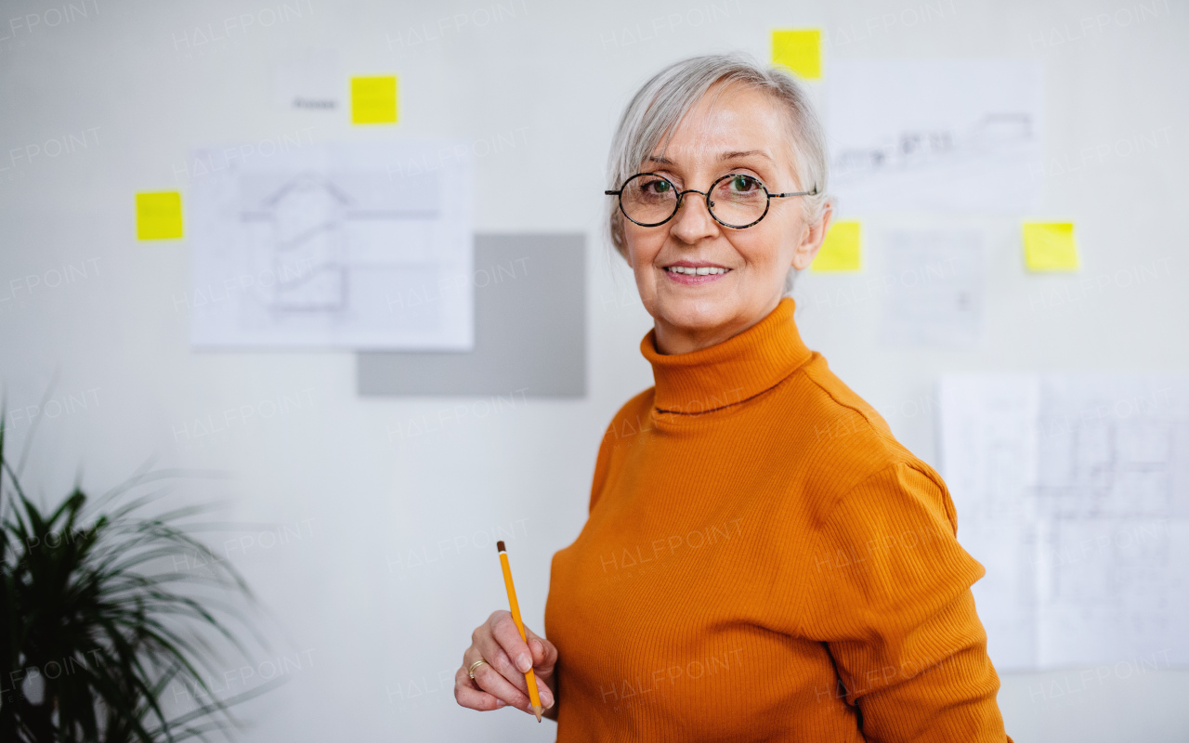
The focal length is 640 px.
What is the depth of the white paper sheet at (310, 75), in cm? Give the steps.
Endpoints: (275, 81), (345, 81)
Actual size ≈ 13.5 cm
Size in the image = 345 − 275 = 70 px
Depth = focal length × actual size / size in the image = 640 × 13.5 / 70 = 123.4 cm
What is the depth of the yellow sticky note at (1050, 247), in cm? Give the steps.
Endpoints: (1023, 247), (1076, 247)
Actual size ≈ 9.8 cm
Size in the image = 1076 − 1023 = 53 px
Depth = focal length × actual size / size in the image = 640 × 9.8 / 53 = 118.3 cm
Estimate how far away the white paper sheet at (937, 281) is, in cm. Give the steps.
Endpoints: (933, 229), (933, 348)
Actual size ≈ 22.0 cm
Size in the image = 348 − 229 = 119 px
Depth = focal length × actual size / size in the image = 640 × 22.0 / 119 = 118.3 cm
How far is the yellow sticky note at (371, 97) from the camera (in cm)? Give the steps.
Endpoints: (374, 75), (373, 124)
Actual size ≈ 9.4 cm
Size in the image = √((374 − 373)² + (124 − 75)²) = 49 px
Depth = focal length × actual size / size in the image = 640 × 9.4 / 49 = 122.8 cm
